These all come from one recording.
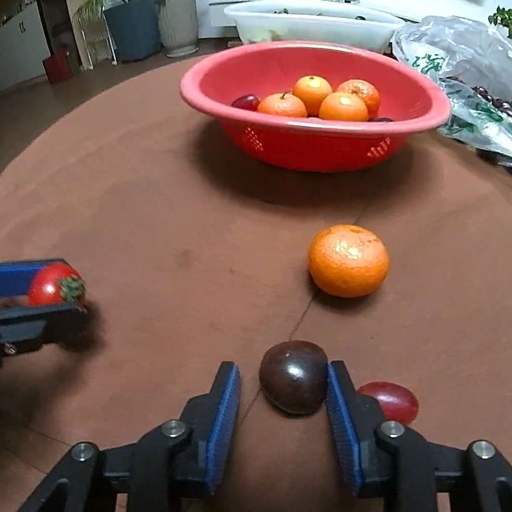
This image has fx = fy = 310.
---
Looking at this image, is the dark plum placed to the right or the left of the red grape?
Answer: left
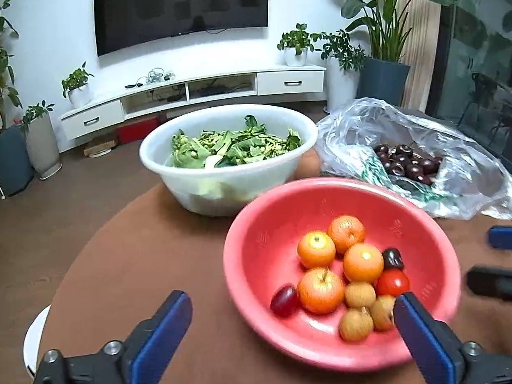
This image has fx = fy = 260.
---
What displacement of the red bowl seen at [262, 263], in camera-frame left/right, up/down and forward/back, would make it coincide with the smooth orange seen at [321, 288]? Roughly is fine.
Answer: right by 5cm, then down by 2cm, then back by 2cm
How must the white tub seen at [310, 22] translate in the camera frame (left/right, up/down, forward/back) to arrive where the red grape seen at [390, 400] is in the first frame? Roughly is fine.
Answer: right by 1cm, then down by 30cm, then back by 11cm
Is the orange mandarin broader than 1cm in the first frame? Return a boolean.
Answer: true
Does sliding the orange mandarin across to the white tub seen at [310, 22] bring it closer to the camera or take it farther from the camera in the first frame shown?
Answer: farther
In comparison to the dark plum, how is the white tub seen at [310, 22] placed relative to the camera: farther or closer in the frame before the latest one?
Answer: farther
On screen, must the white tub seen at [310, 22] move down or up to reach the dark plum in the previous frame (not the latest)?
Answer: down
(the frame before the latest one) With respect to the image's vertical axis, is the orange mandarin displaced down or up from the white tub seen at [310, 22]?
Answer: down
